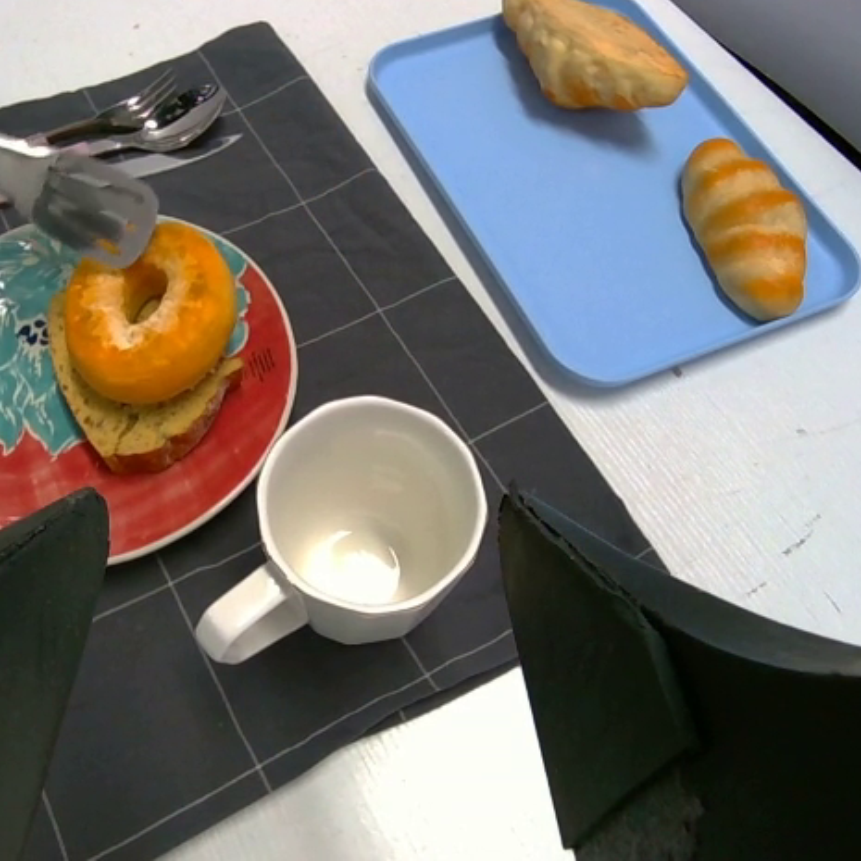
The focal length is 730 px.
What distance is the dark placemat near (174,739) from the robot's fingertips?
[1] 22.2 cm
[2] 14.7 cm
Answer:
1
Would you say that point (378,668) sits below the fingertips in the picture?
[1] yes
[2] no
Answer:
1
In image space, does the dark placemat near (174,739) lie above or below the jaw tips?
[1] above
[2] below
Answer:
2
